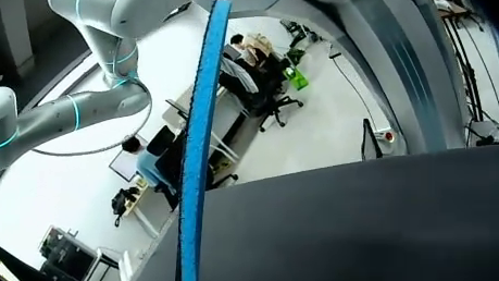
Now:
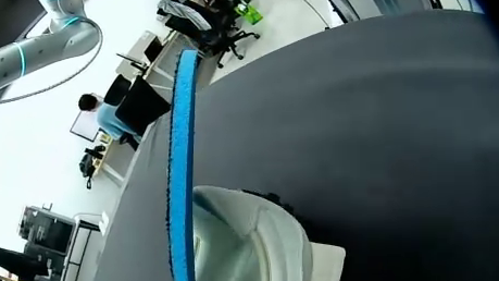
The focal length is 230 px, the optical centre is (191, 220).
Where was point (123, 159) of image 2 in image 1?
[156, 210]
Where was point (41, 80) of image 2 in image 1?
hidden
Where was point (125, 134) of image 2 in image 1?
[161, 184]
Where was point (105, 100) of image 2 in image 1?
[148, 148]
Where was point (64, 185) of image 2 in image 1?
[93, 217]
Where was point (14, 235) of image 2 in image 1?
[35, 251]
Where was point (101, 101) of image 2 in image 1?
[144, 147]
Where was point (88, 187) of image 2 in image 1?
[116, 225]
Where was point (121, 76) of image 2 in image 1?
[166, 128]
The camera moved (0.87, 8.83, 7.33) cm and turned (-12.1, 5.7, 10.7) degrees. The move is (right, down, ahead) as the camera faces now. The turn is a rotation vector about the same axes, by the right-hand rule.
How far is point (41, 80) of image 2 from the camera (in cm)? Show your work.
In image 1: hidden, so can't triangulate
Estimated depth ≈ 214.0 cm
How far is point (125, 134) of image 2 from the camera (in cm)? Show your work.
In image 1: (161, 184)
Lens distortion: too large to triangulate
Estimated depth ≈ 214.7 cm
